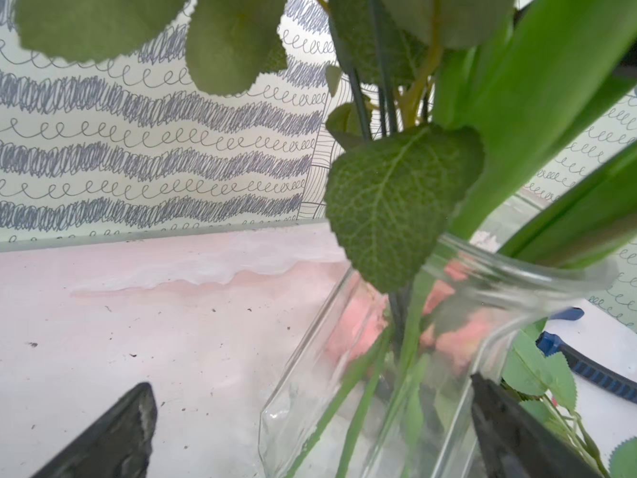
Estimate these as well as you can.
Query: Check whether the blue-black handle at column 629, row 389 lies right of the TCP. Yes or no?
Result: yes
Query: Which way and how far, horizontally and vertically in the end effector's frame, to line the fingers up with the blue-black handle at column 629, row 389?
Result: right 12.0 in, then down 7.5 in
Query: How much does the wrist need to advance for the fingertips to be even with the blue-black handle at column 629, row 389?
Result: around 5.7 in
